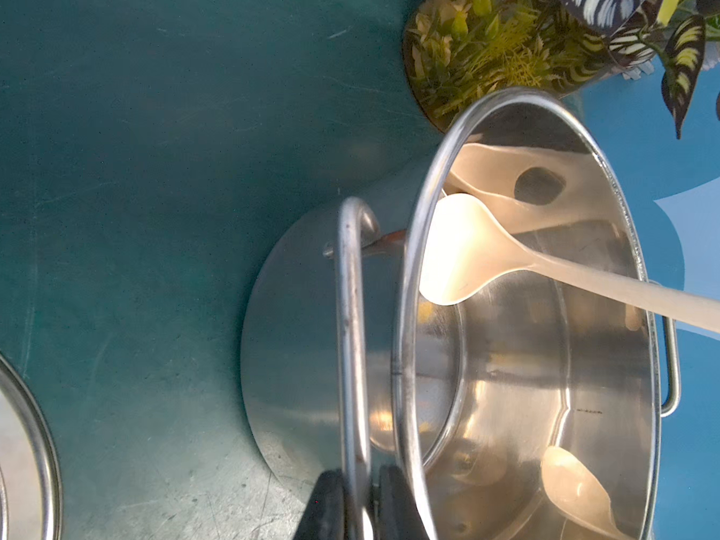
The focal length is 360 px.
To bring the tool in line with the pot at column 523, row 366, nudge it right.
